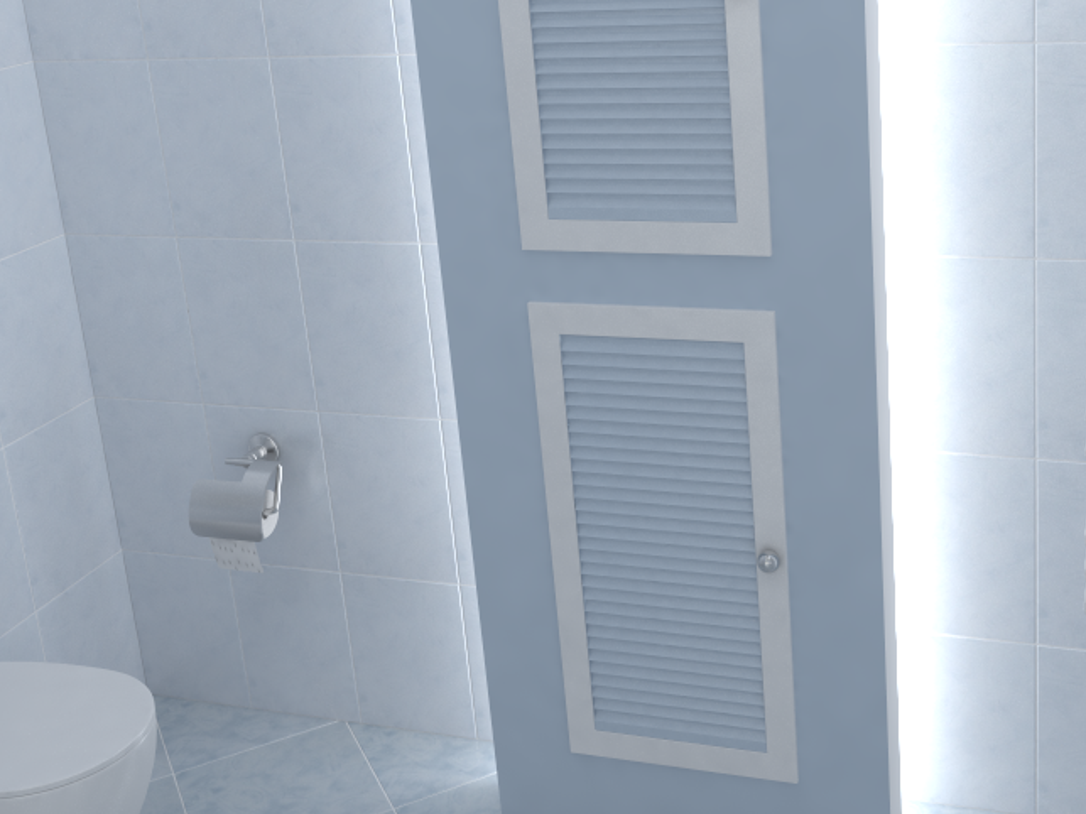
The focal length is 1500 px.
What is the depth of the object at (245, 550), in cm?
279.9
